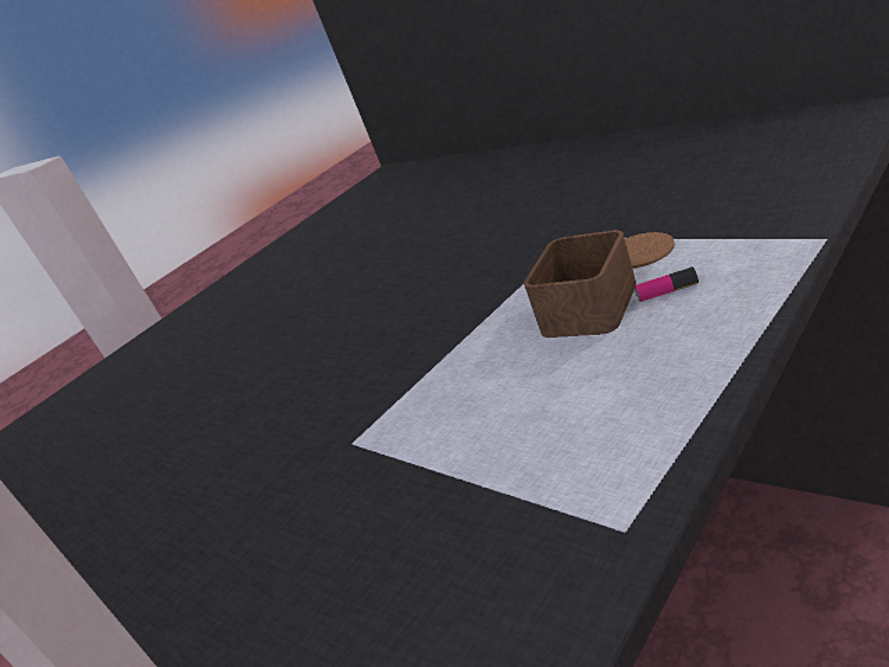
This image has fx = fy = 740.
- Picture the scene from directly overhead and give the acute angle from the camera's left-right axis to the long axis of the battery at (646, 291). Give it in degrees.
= 1
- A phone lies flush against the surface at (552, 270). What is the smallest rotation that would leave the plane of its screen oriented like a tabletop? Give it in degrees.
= 90
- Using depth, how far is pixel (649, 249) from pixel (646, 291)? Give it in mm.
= 131
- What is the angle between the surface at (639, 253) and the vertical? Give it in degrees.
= 90
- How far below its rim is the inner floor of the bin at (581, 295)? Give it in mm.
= 66
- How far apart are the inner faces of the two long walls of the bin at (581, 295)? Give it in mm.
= 88
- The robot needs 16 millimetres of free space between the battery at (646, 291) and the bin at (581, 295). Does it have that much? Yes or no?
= No
